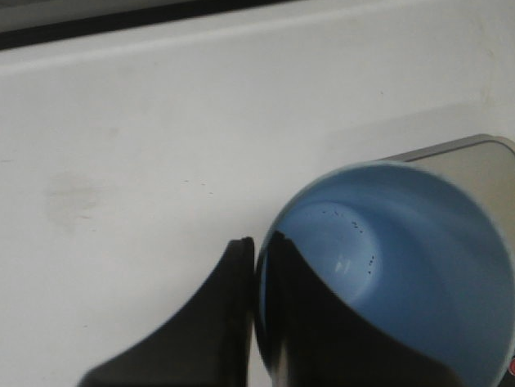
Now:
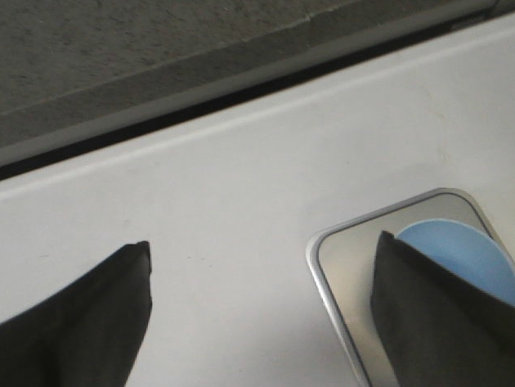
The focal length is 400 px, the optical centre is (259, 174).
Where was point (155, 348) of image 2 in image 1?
[145, 277]
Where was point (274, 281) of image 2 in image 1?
hidden
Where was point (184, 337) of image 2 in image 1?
[179, 268]
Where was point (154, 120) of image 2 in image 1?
[154, 9]
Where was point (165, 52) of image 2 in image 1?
out of view
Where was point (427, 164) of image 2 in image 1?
[467, 107]
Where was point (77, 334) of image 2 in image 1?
on the gripper
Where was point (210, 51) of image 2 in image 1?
out of view
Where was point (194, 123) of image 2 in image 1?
[205, 20]
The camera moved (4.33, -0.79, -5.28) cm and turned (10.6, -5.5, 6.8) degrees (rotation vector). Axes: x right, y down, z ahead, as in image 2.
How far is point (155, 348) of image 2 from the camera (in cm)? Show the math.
Match in image 1: (145, 277)
Lens distortion: small
Without the rotation = (145, 277) rotated by (-10.6, 5.5, -6.8) degrees = (197, 369)
Disparity in x = 197 − 155 = 42 px
Pixels from centre = 197 − 259 = -62 px
Depth = (focal length × move right − pixels from centre × move ahead) / disparity = (400 × 4.33 − (-62) × (-5.28)) / 42 = (1732 − 327.36) / 42 = 1404.64 / 42 = 33.4 cm
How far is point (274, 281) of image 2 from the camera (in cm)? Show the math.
Match in image 1: hidden, so can't triangulate
Depth ≈ 34.6 cm
